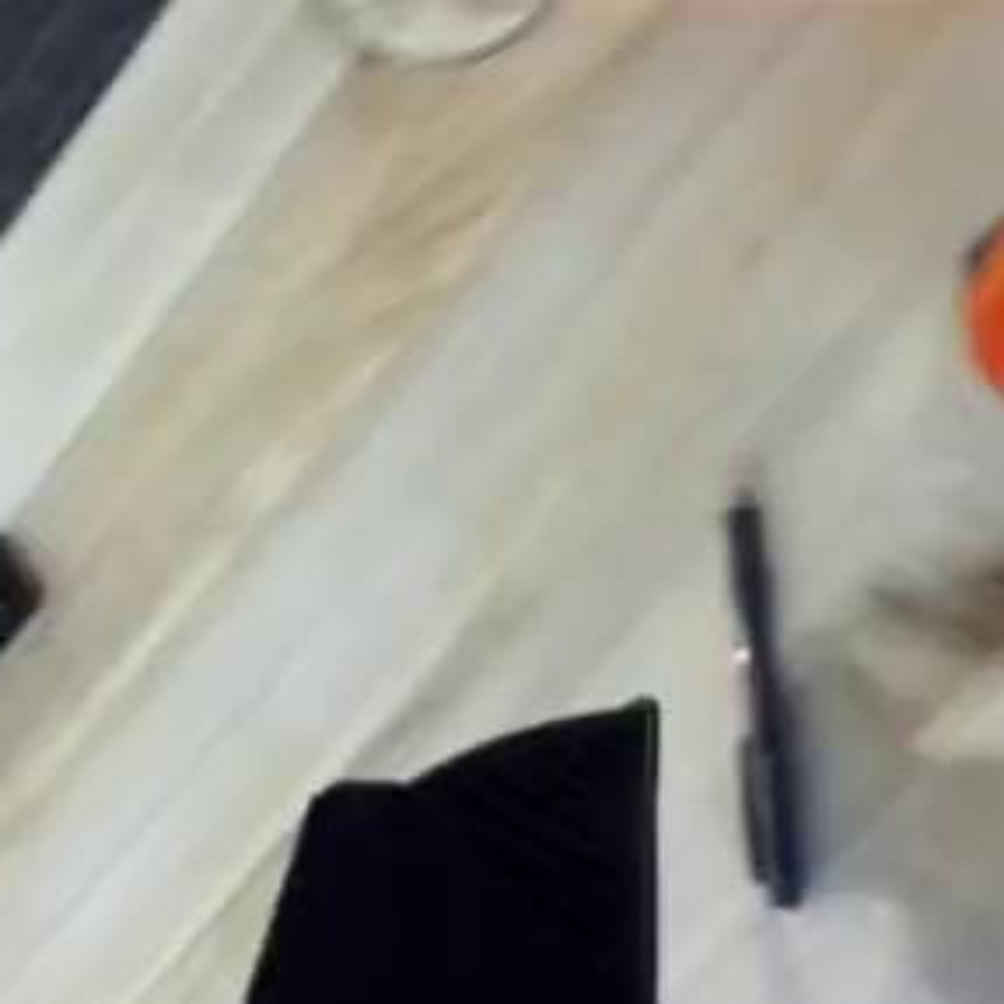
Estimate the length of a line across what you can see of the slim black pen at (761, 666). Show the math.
True size ≈ 13.3 cm
Edge pixels: (747, 490), (782, 909)
Apparent size = √((782 - 747)² + (909 - 490)²) = 420 px
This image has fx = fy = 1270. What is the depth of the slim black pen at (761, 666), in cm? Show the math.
Depth = focal length × true size / apparent size = 1270 × 13.3 / 420 = 40.2 cm
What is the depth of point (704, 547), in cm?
42.1
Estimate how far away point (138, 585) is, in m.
0.497
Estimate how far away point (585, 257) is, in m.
0.440
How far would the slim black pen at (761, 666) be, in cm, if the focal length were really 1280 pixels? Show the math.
Depth = focal length × true size / apparent size = 1280 × 13.3 / 420 = 40.5 cm
